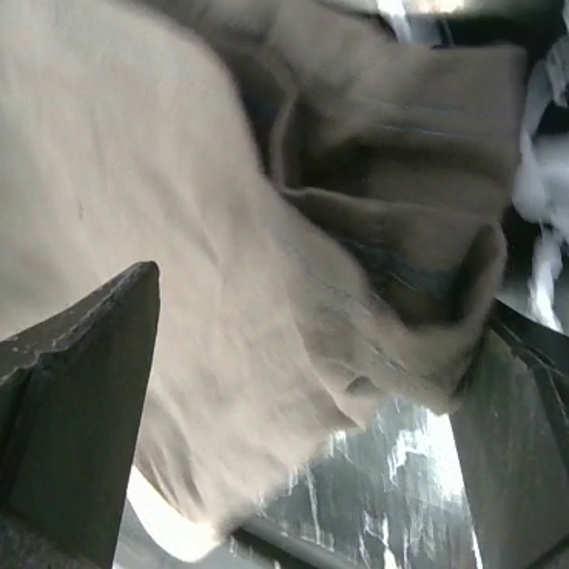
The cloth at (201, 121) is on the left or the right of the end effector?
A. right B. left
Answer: B
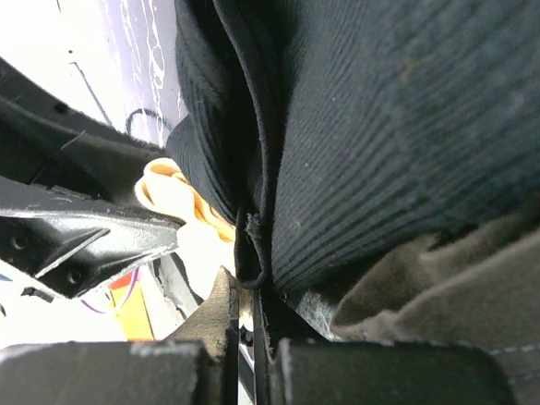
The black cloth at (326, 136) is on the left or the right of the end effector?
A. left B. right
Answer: B
